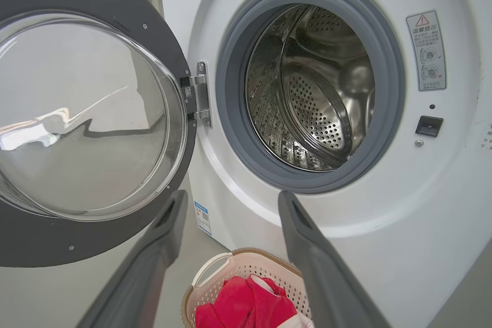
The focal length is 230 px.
How long is the printed notice at (x=423, y=24), as best you can tell? Answer in metres. about 0.083 m
I'm trying to figure out if the printed notice at (x=423, y=24) or the basket is closer to the camera. Which? the printed notice
